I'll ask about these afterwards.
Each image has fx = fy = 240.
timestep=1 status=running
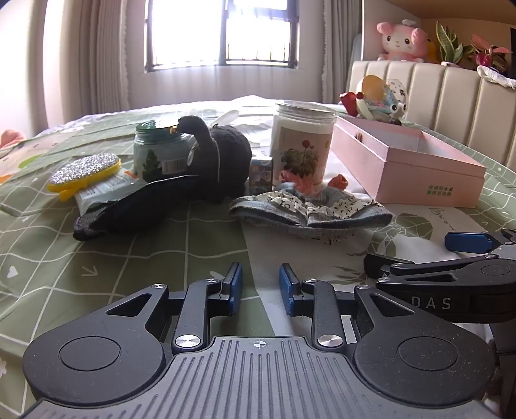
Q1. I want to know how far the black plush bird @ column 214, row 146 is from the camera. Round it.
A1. approximately 9 inches

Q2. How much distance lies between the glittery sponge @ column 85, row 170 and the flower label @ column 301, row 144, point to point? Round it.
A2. approximately 10 inches

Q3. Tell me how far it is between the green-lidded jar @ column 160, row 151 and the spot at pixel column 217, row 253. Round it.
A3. approximately 6 inches

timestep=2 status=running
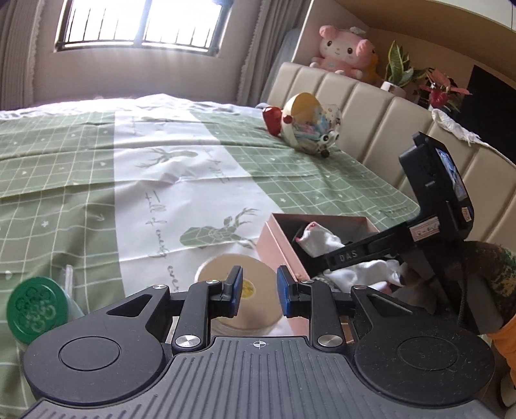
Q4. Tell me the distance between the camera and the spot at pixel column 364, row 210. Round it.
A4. approximately 23 inches

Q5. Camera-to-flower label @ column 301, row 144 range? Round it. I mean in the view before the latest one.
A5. approximately 10 inches

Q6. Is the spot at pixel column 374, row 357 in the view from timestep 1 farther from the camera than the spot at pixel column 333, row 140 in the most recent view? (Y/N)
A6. N

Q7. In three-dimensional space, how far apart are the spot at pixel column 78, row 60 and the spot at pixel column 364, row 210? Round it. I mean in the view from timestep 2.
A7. approximately 81 inches

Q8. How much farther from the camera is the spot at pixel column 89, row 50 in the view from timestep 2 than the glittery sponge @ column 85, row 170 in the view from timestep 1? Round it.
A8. 36 inches

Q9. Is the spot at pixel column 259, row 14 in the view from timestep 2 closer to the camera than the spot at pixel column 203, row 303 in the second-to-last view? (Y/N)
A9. N

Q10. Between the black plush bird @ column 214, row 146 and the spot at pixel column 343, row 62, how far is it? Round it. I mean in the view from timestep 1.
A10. approximately 88 inches

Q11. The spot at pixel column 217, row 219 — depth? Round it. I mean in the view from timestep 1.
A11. approximately 9 inches

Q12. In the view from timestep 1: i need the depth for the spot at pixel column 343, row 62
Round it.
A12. approximately 72 inches

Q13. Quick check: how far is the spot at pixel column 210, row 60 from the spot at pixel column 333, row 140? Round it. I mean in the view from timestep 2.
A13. approximately 61 inches

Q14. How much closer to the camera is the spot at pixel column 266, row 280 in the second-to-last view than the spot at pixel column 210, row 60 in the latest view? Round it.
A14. 62 inches

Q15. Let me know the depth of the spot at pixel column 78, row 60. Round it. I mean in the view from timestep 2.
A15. approximately 45 inches

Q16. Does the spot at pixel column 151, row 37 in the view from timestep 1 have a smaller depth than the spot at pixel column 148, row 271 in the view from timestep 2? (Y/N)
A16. N

